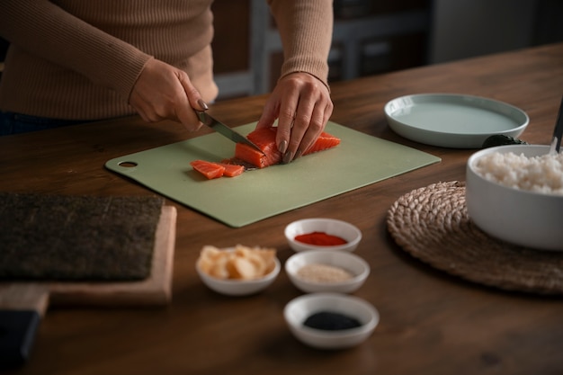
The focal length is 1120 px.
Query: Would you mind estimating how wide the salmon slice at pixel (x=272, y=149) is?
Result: 0.05 m
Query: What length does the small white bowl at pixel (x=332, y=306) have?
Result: 0.09 m
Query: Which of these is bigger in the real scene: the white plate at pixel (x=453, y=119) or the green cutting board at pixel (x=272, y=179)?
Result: the green cutting board
